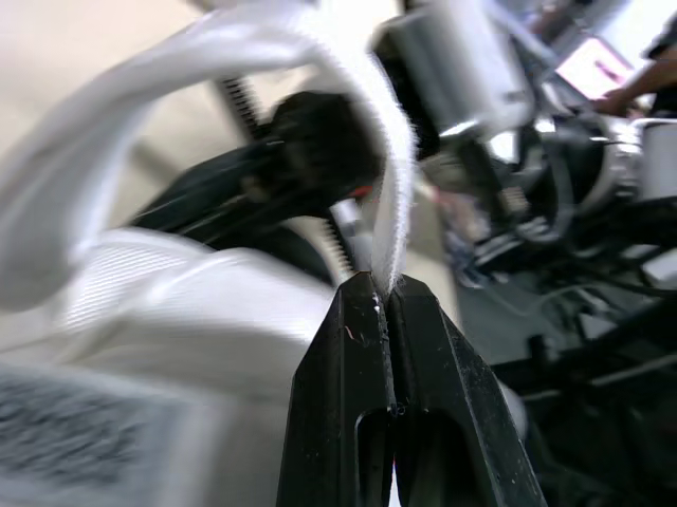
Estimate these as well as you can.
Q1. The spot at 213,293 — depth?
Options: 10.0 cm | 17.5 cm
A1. 10.0 cm

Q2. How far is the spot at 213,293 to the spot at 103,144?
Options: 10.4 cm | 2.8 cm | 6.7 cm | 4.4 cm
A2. 4.4 cm

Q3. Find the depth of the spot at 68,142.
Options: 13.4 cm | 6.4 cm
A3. 6.4 cm

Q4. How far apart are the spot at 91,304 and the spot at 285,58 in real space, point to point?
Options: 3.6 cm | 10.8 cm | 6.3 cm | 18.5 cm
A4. 6.3 cm

